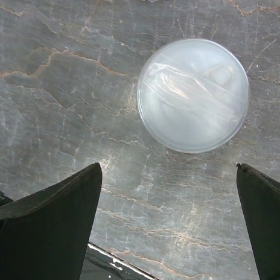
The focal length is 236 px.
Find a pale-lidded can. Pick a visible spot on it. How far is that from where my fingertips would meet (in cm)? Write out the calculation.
Where the fingertips would meet: at (168, 172), depth ≈ 14.9 cm
Pale-lidded can: at (193, 95), depth ≈ 15.3 cm
Forward = object depth - fingertip depth = 15.3 - 14.9 = 0.4 cm
Right of the fingertips ≈ 1.6 cm
Down from the fingertips ≈ -5.0 cm
Total distance = √(forward² + right² + down²) = √(0.4² + 1.6² + (-5.0)²) = 5.3 cm
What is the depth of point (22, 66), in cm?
24.5
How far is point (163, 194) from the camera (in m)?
0.252
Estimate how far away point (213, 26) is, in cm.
22.8
